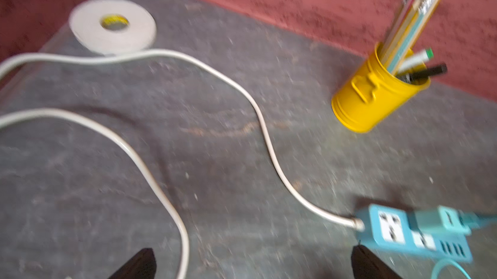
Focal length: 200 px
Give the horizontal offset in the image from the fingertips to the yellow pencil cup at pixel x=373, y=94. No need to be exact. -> right 18 centimetres
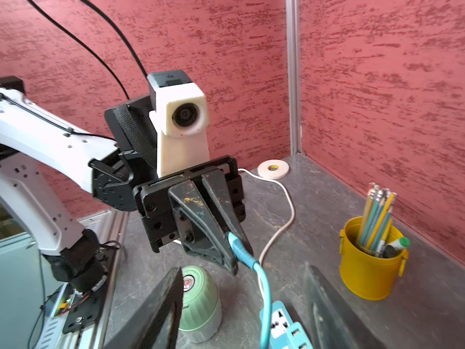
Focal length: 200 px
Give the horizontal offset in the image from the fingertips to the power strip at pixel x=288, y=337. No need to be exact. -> right 6 centimetres
